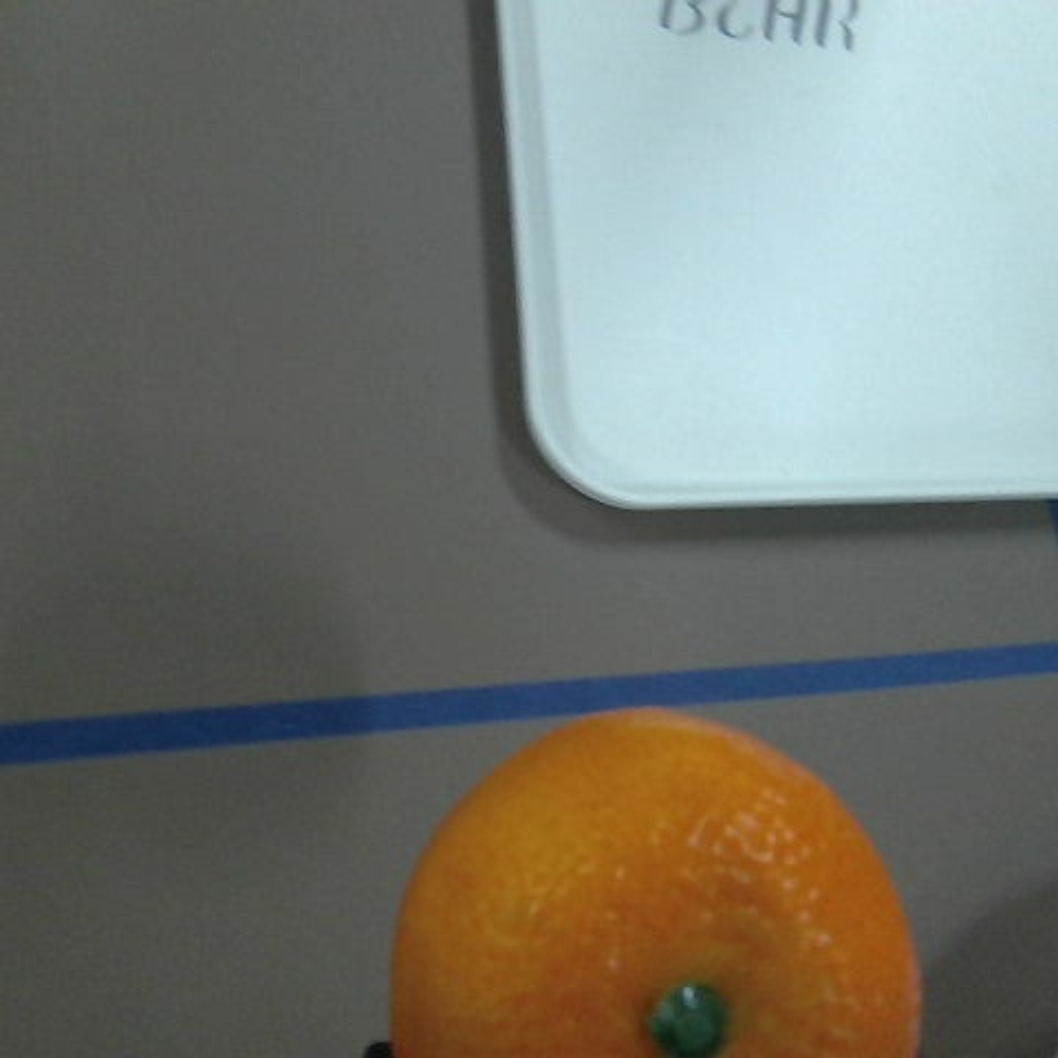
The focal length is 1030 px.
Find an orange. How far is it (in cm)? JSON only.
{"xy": [649, 891], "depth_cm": 12.4}
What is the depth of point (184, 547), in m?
0.269
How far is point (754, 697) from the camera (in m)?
0.296
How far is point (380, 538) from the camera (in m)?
0.283
